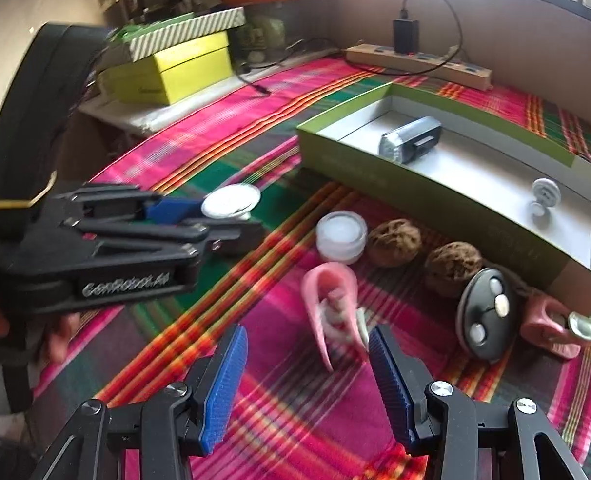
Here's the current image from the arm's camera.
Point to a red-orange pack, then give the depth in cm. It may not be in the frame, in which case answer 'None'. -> None
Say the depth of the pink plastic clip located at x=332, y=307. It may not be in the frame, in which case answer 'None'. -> 13.2 cm
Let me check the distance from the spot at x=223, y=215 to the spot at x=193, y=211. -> 3.2 cm
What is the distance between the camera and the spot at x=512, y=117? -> 29.2 cm
